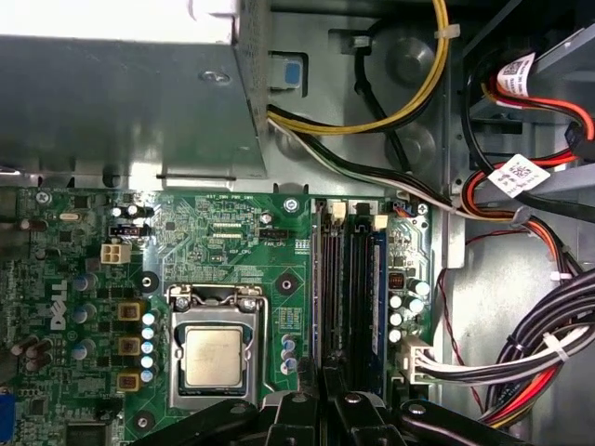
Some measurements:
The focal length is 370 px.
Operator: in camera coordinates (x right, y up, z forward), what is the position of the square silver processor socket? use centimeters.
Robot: -4.3, -6.3, 19.2
